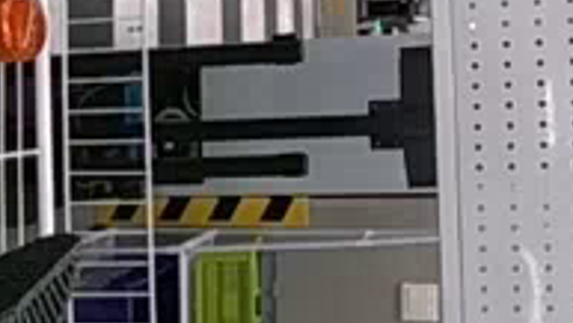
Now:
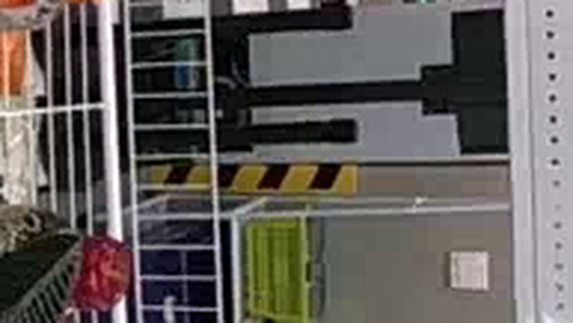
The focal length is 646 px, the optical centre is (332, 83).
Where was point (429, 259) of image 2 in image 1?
[380, 291]
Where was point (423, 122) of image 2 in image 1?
[371, 157]
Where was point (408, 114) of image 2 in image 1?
[357, 148]
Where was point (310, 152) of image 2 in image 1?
[261, 185]
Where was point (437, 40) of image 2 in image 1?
[386, 74]
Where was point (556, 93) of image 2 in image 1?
[481, 141]
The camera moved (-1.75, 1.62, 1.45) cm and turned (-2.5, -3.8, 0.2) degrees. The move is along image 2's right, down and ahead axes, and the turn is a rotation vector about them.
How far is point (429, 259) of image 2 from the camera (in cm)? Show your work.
Match in image 1: (380, 291)
Lens distortion: small
Corrected for the turn = (380, 291) rotated by (2.5, 3.8, -0.2) degrees = (423, 261)
Shift in x = 423 - 429 = -6 px, too small to triangulate
Depth ≈ 213.8 cm
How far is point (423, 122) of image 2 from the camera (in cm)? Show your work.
Match in image 1: (371, 157)
Lens distortion: small
Corrected for the turn = (371, 157) rotated by (2.5, 3.8, -0.2) degrees = (414, 129)
Shift in x = 414 - 423 = -9 px, too small to triangulate
Depth ≈ 220.9 cm
